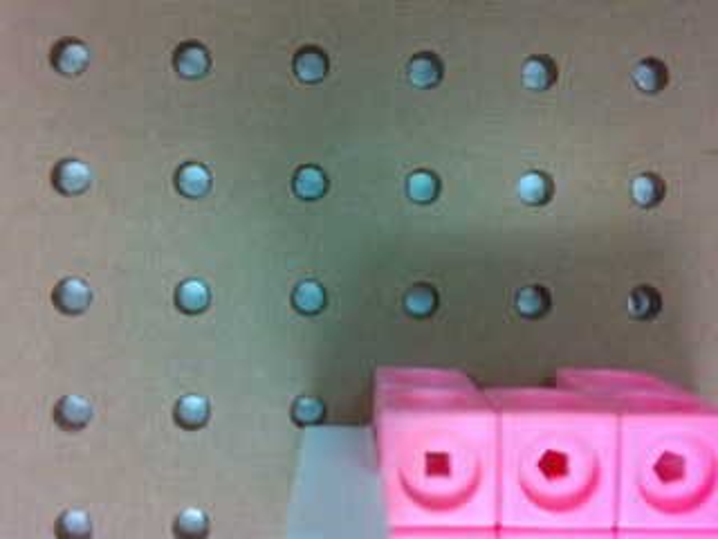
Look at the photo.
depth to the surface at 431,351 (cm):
15
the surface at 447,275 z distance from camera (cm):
15
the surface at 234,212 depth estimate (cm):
14
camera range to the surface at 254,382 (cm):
14
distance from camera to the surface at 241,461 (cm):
14
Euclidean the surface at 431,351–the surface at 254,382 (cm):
4
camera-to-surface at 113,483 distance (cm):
14
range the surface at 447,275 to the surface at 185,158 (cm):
6
